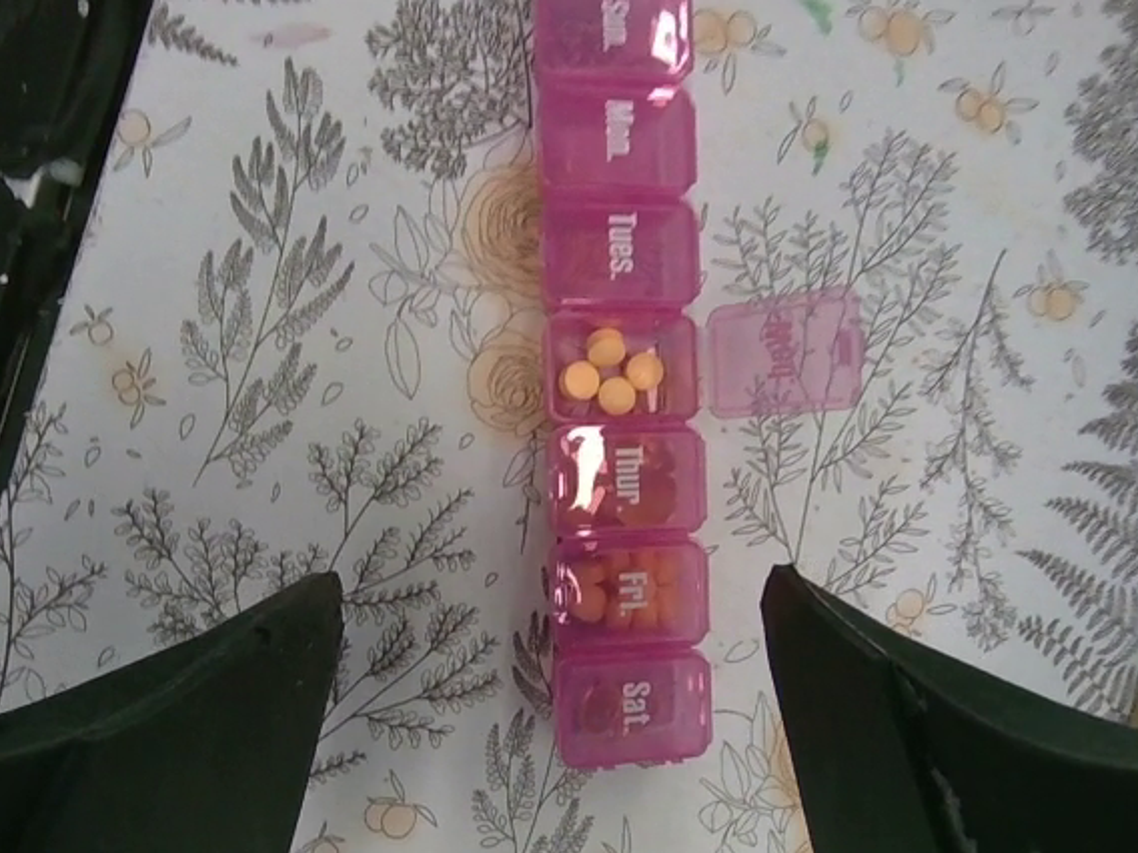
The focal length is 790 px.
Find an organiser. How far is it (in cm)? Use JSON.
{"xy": [614, 59], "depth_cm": 19.2}
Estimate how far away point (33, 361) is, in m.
0.194
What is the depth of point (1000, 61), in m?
0.237
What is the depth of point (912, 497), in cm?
23.3
